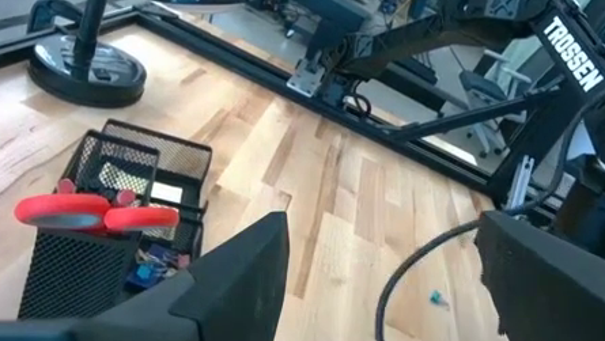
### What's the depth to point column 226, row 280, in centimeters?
7.1 centimeters

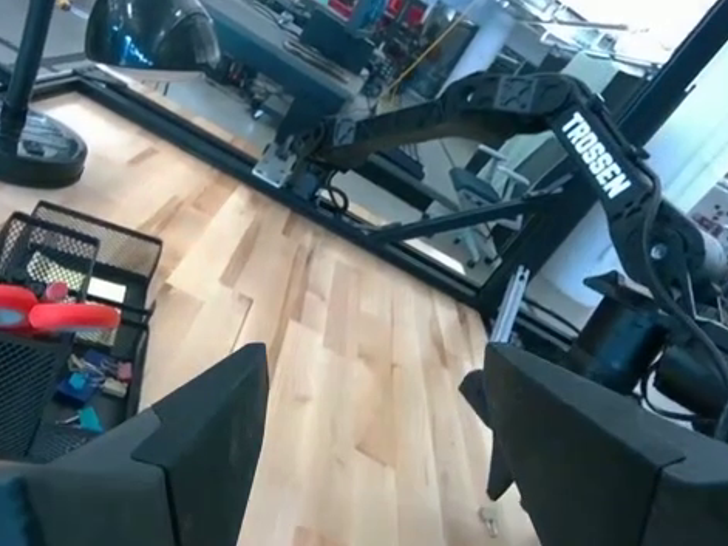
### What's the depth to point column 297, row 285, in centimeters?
58.7 centimeters

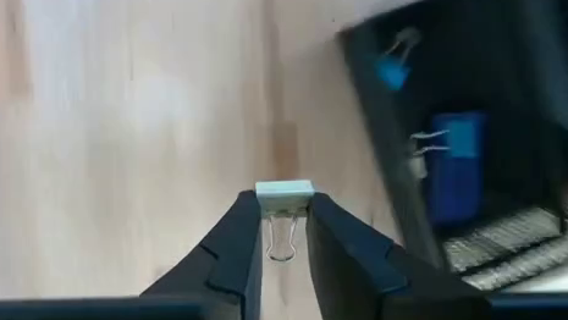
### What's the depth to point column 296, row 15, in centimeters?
16.5 centimeters

